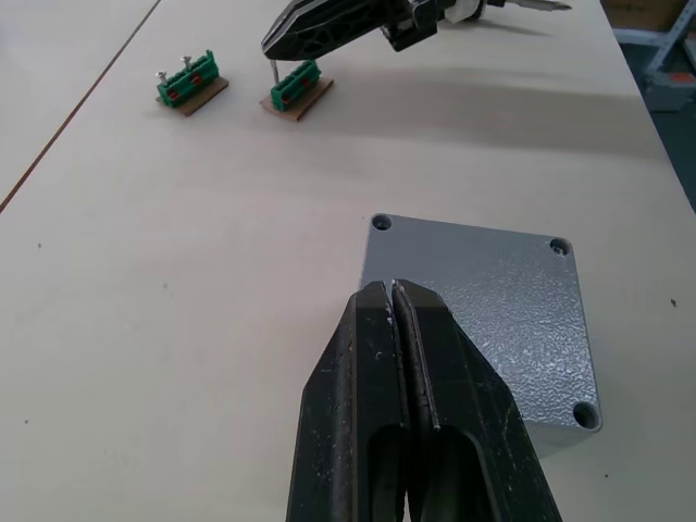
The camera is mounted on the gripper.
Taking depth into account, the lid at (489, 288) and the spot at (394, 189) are 11.8 cm apart.
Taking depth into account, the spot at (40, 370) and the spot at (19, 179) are 13.2 cm apart.
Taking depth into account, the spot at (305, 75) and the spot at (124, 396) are 21.8 cm apart.
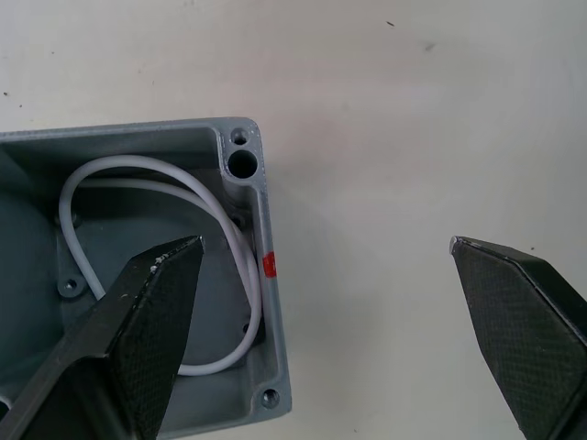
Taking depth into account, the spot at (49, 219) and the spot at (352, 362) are 11.2 cm apart.
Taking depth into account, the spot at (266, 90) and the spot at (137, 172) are 5.7 cm apart.
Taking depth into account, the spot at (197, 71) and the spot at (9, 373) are 11.0 cm apart.
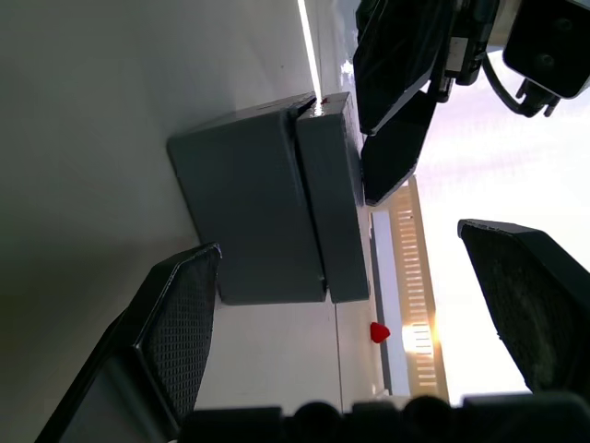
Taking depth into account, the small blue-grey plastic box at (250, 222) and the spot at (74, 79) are 6.4 cm apart.
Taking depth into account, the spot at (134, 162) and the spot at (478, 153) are 103.7 cm apart.
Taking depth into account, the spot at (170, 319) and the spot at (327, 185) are 6.3 cm apart.
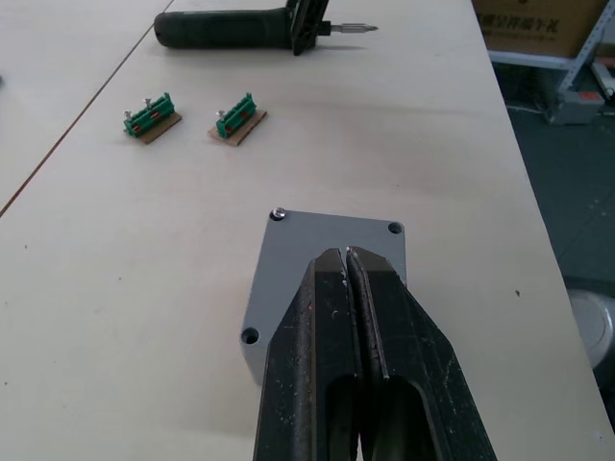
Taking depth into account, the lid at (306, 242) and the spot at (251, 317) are 4.5 cm apart.
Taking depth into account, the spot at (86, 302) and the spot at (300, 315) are 21.2 cm apart.
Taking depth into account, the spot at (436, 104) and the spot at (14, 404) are 38.0 cm apart.
